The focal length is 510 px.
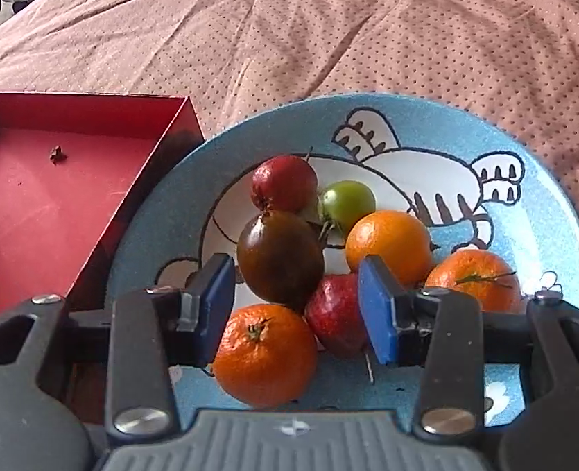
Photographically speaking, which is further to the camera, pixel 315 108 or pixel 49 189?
pixel 49 189

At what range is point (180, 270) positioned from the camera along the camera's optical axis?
0.804ft

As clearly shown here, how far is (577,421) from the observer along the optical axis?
0.180ft

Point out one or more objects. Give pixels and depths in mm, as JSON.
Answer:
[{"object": "small green tomato", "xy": [347, 200], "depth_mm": 230}, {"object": "blue cartoon plate", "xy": [541, 211], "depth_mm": 207}, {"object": "dark tomato", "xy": [280, 259], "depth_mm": 207}]

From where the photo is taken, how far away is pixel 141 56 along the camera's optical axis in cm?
37.1

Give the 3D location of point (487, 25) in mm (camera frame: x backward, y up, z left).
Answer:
(-297, 132, -129)

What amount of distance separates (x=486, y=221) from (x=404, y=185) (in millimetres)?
47

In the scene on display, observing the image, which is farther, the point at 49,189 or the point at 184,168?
the point at 49,189

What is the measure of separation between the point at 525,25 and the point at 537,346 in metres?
0.280

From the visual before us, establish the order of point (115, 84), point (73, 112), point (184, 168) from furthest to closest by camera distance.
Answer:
point (115, 84) → point (73, 112) → point (184, 168)

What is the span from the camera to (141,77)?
1.162ft

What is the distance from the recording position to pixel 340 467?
2.02 inches

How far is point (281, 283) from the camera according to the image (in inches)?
8.17

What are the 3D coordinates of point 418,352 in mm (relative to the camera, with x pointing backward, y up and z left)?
(-100, -24, -25)

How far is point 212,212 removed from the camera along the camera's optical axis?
0.261 metres

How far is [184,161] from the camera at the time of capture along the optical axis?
0.256 metres

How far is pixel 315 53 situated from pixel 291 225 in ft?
0.551

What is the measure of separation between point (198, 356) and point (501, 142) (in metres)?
0.183
